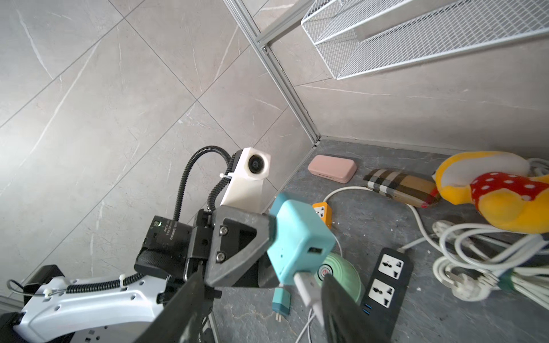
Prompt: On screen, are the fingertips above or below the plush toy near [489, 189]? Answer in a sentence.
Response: In the photo, the fingertips are below the plush toy near [489, 189].

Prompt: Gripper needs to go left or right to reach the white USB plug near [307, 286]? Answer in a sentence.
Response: The side of the gripper that the white USB plug near [307, 286] is on is the right.

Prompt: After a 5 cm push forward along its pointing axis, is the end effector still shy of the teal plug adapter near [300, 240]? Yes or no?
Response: No.

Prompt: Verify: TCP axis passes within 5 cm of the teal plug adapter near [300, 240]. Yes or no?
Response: Yes.

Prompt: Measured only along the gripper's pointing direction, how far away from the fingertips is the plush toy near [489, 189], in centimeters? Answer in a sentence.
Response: Along the gripper's pointing direction, the plush toy near [489, 189] lies ahead of the fingertips by 17.8 cm.

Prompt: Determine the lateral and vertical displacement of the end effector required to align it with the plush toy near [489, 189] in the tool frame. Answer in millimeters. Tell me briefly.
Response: You'd move 325 mm right and 58 mm down.

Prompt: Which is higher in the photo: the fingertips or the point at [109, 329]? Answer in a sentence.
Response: In the photo, the fingertips appear higher than the point at [109, 329].

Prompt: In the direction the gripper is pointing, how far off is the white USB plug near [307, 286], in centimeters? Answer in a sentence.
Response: The approach-axis offset between the TCP and the white USB plug near [307, 286] is 0.9 cm.

